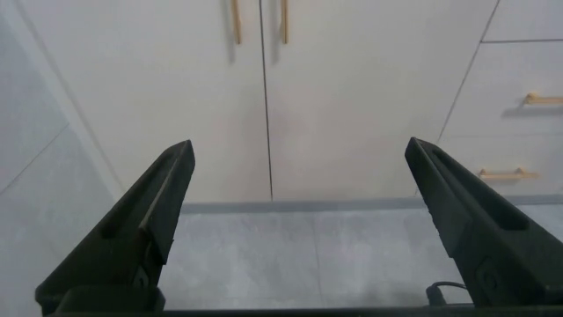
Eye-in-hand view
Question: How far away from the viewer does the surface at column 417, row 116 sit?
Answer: Roughly 63.9 cm.

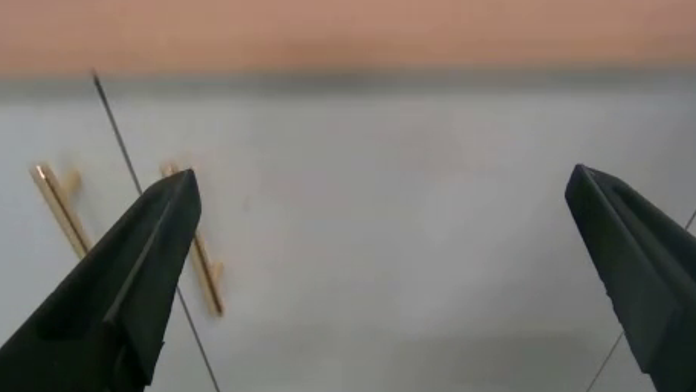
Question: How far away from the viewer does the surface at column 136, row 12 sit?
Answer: Roughly 24.5 cm.

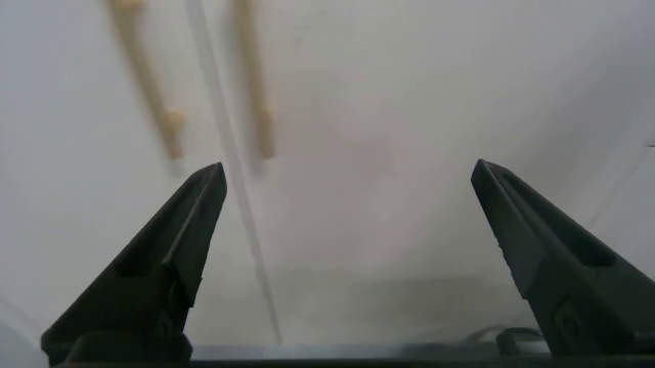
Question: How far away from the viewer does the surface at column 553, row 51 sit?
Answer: Roughly 24.3 cm.

